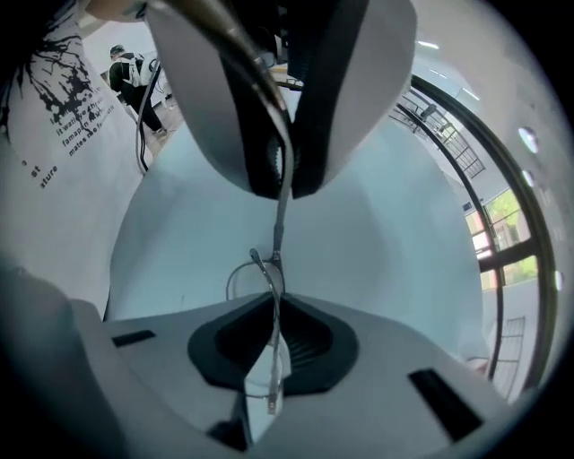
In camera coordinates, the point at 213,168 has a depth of 6.8 inches.
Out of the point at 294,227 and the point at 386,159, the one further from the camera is the point at 386,159.
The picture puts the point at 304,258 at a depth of 5.3 inches.
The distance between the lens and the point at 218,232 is 5.5 inches.
